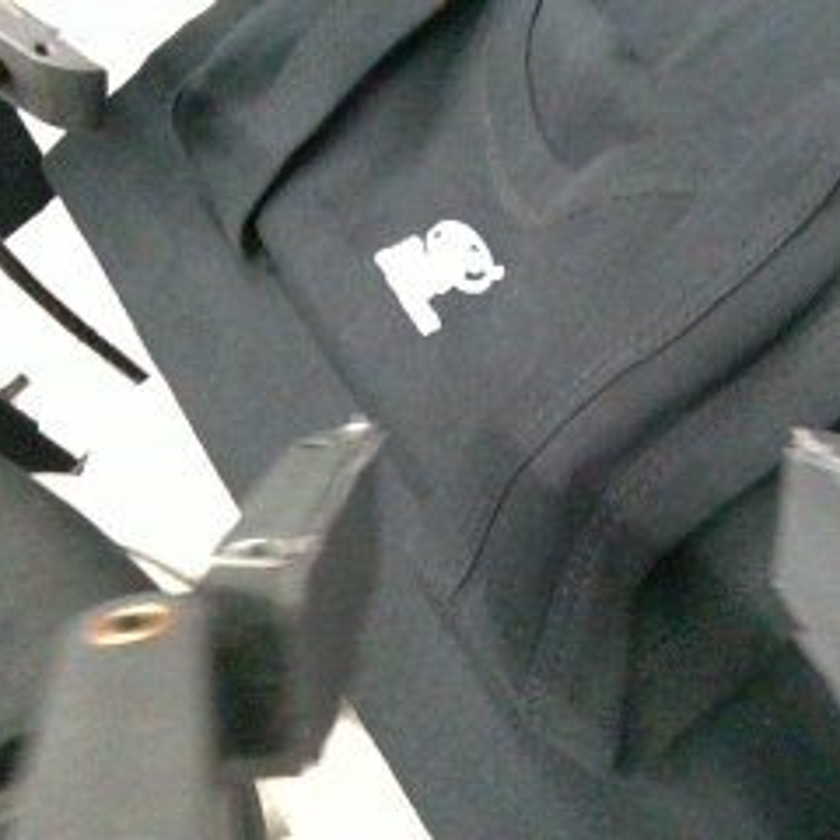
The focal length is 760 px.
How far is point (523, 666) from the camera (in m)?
0.128
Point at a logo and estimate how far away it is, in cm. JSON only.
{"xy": [439, 274], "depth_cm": 17.5}
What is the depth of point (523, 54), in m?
0.185
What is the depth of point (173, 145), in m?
0.252
